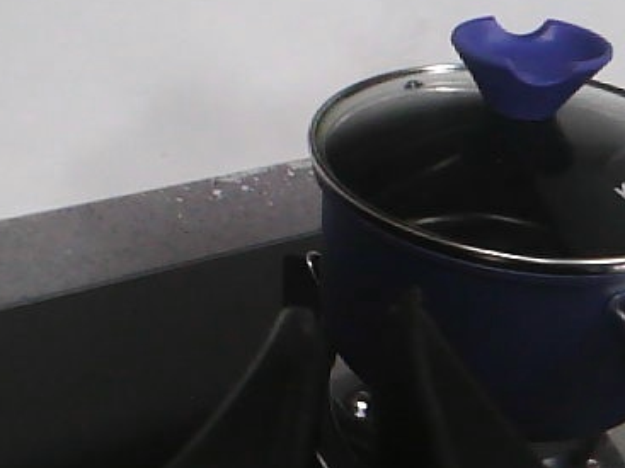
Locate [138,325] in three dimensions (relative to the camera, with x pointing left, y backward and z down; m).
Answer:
(0.094, -0.469, 0.049)

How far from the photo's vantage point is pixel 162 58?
540 millimetres

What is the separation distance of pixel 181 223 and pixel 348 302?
245 mm

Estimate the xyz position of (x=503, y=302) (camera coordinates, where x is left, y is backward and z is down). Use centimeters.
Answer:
(-6.3, -28.0, 2.3)

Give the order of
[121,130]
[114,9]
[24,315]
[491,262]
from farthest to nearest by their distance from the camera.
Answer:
[121,130]
[114,9]
[24,315]
[491,262]

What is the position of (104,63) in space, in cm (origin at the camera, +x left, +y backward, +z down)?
(13.1, -52.5, -10.7)

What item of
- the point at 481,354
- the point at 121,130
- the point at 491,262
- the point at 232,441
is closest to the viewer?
the point at 232,441

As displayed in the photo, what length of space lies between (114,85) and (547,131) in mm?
307

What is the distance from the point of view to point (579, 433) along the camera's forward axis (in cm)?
31.6

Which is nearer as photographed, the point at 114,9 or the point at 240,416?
the point at 240,416

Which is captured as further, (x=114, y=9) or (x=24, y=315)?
(x=114, y=9)

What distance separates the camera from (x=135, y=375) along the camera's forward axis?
1.447 ft

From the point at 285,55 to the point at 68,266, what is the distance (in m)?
0.201

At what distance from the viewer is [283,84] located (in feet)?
1.935

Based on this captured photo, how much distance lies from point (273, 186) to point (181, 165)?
0.066 m

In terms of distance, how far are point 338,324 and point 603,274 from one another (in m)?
0.117

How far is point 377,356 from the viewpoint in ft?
1.073

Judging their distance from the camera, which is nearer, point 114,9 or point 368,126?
point 368,126

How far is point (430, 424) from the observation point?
0.079 m

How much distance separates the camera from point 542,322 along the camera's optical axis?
28.3cm

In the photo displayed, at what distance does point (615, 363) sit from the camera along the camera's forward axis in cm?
29.6

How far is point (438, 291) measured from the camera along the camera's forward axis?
0.289m

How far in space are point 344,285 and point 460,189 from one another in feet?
0.196
